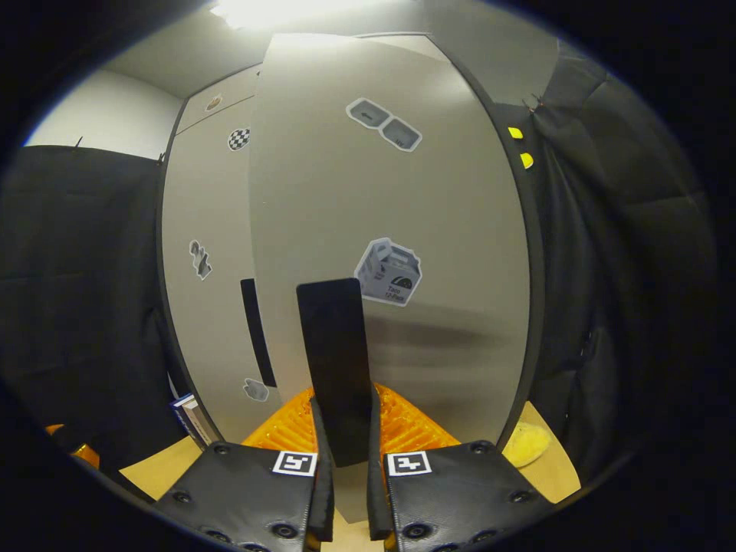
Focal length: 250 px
Q1. I need to know which of the surface at [187, 363] and the surface at [425, 149] is farther from the camera.
A1. The surface at [187, 363].

Q2. Depth-wise, which is further back, the surface at [160, 327] or the surface at [414, 441]?
A2. The surface at [160, 327].

Q3. Range to the surface at [303, 436]?
A3. 0.082 m.

